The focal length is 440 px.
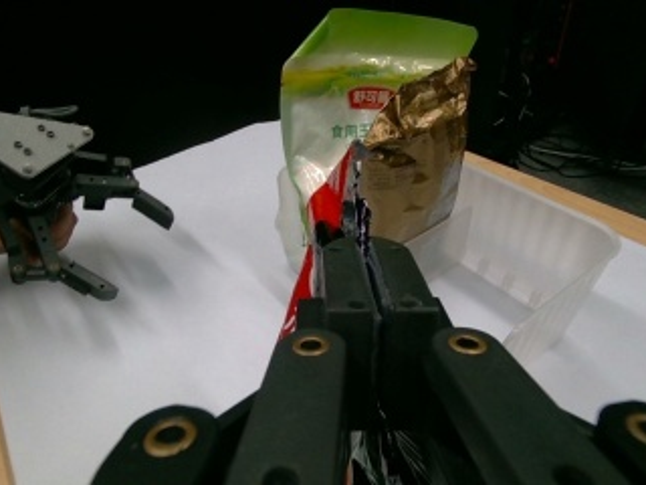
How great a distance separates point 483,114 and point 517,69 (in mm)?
258

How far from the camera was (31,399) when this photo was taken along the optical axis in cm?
32.2

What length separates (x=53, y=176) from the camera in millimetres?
343

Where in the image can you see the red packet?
(319, 217)

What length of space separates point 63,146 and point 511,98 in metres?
1.763

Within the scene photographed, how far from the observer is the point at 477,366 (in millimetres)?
63

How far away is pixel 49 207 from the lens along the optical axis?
35.0cm

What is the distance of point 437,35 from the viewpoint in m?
0.343

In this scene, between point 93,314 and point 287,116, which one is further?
point 93,314

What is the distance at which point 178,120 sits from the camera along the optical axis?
1.285 meters

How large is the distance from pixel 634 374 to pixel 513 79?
1680mm

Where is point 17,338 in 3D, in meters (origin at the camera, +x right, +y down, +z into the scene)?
(-0.256, 0.080, 0.366)

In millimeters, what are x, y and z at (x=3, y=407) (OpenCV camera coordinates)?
(-232, 119, 317)

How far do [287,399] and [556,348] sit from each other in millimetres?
324

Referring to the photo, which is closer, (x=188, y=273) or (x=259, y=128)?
(x=188, y=273)

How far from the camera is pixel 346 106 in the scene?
1.173ft

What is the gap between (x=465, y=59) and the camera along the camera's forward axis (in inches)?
10.52

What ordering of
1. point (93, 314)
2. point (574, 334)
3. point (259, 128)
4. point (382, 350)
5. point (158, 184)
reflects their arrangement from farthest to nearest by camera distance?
point (259, 128) → point (158, 184) → point (93, 314) → point (574, 334) → point (382, 350)
